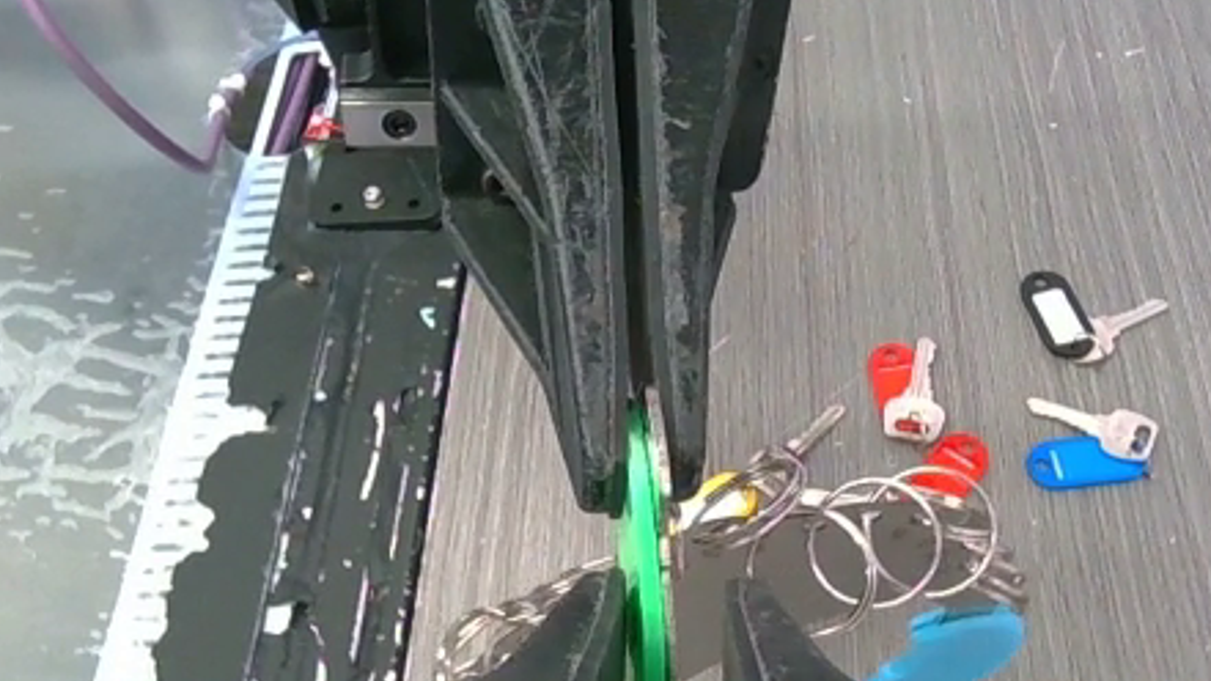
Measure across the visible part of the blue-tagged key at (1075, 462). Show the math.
Physical size ~ 4.7 cm
Edges: (1028, 462), (1146, 462)
Size in the image = 1146 - 1028 = 118 px
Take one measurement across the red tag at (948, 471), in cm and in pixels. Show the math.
Physical size ~ 3.0 cm
Edges: (930, 490), (979, 441)
Size in the image = sqrt((979 - 930)**2 + (490 - 441)**2) = 69 px
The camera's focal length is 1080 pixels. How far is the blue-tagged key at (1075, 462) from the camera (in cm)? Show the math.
Depth = focal length * physical size / size in the image = 1080 * 4.7 / 118 = 43.0 cm
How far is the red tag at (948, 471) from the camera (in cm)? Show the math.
Depth = focal length * physical size / size in the image = 1080 * 3.0 / 69 = 47.0 cm
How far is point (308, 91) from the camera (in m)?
0.594
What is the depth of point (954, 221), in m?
0.508
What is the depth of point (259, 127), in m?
0.585
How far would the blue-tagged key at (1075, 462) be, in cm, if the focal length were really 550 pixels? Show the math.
Depth = focal length * physical size / size in the image = 550 * 4.7 / 118 = 21.9 cm
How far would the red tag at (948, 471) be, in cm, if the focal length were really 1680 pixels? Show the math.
Depth = focal length * physical size / size in the image = 1680 * 3.0 / 69 = 73.0 cm
